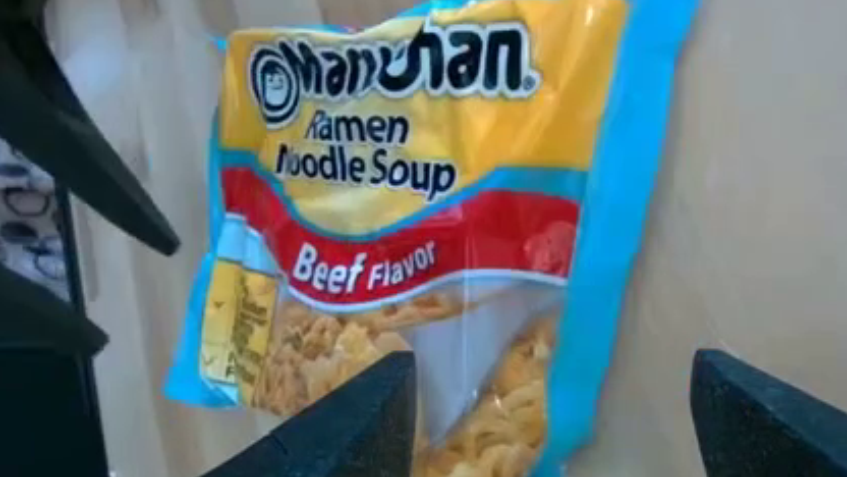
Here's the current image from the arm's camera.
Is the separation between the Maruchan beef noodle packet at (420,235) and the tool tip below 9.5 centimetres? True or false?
true
